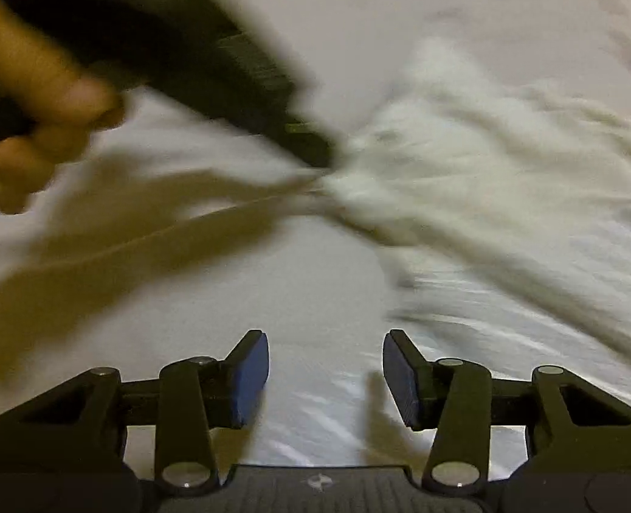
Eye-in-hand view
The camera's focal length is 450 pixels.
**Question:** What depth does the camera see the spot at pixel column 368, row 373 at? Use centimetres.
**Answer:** 16.0

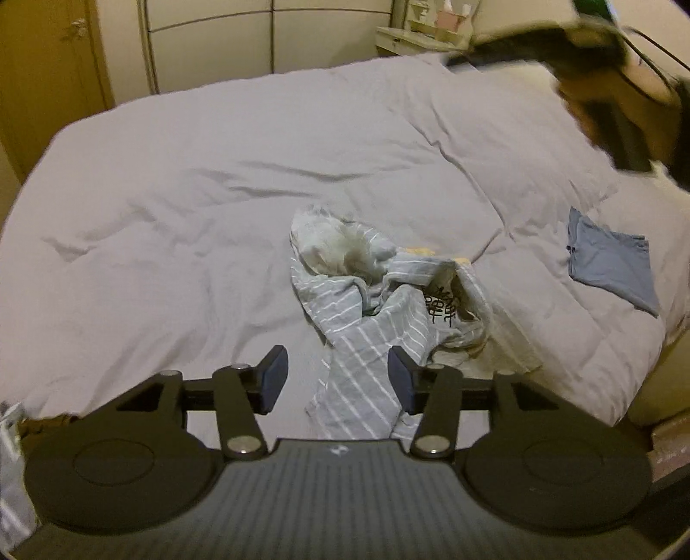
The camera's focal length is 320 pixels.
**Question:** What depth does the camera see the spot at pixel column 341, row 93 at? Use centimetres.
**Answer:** 85.5

